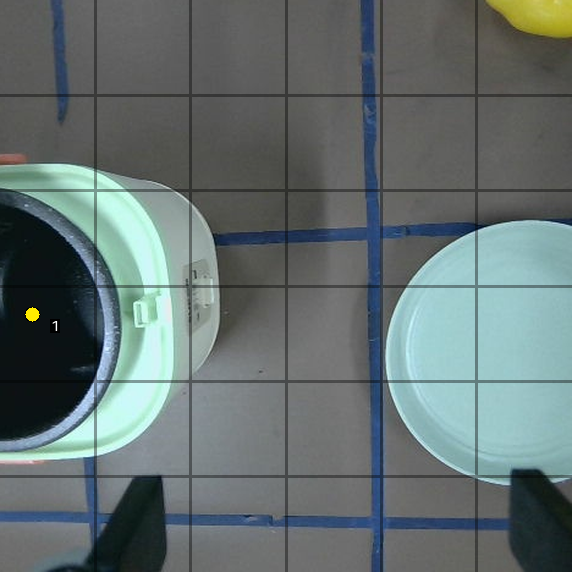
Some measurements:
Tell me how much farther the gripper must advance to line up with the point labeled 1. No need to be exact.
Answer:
25 centimeters
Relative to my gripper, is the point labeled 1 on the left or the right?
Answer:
left
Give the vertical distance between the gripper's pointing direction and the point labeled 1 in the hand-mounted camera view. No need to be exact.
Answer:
1 centimeter up
